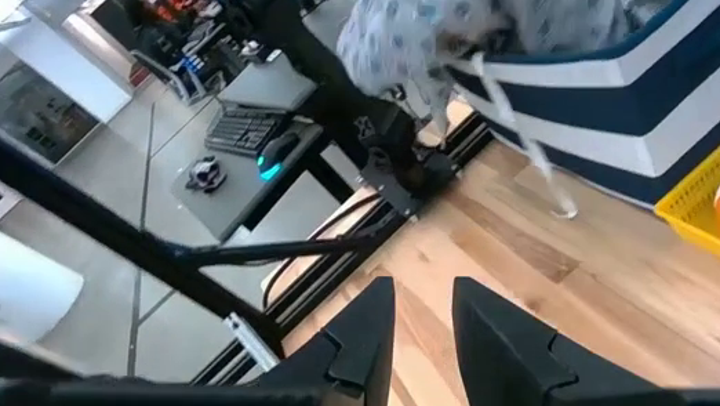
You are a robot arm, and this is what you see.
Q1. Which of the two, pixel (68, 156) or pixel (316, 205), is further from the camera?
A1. pixel (68, 156)

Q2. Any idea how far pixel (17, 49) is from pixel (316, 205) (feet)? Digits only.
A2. 14.9

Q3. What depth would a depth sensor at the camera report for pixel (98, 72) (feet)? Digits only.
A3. 17.4

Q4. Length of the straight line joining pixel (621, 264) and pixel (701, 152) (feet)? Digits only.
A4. 0.5

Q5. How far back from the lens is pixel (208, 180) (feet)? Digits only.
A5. 4.0

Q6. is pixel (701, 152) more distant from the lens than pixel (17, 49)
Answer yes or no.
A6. no

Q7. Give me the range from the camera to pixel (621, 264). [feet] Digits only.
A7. 1.6

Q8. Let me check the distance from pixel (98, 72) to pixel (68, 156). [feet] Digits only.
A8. 3.7

